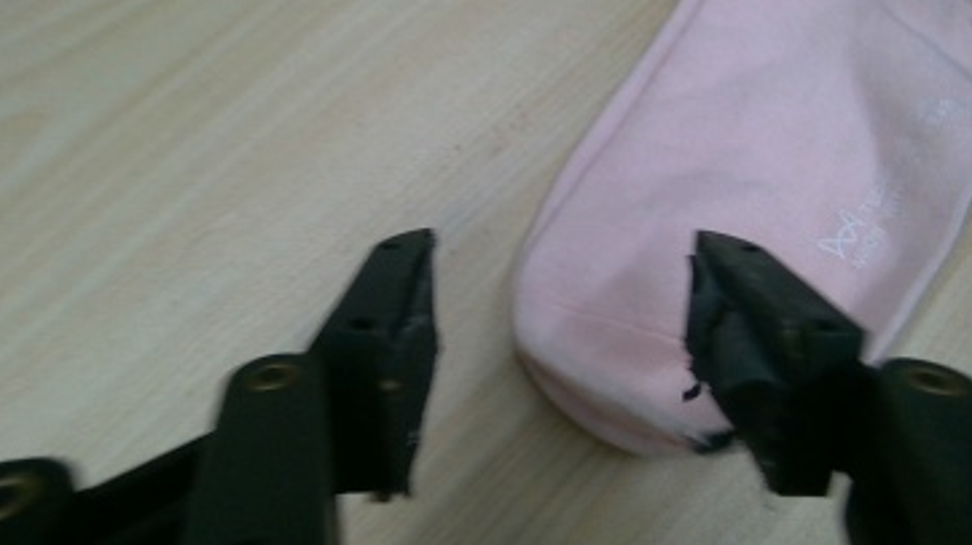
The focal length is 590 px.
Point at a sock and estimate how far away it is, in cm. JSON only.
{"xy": [798, 127], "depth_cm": 15.3}
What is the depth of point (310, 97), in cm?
15.6
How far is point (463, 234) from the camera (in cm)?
14.4
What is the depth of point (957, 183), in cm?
15.0
